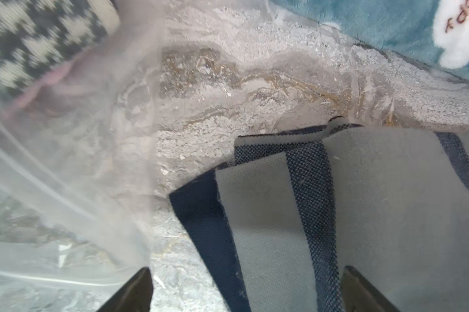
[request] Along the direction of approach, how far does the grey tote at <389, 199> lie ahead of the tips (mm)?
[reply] 55
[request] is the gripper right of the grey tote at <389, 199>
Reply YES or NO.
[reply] NO
